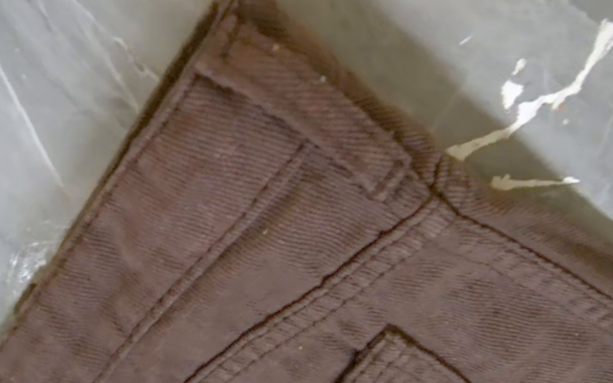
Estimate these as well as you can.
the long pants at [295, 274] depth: 15.7 cm
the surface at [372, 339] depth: 17.1 cm
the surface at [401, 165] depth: 14.7 cm
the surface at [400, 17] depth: 14.7 cm
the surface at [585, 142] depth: 16.3 cm
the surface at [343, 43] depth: 14.7 cm
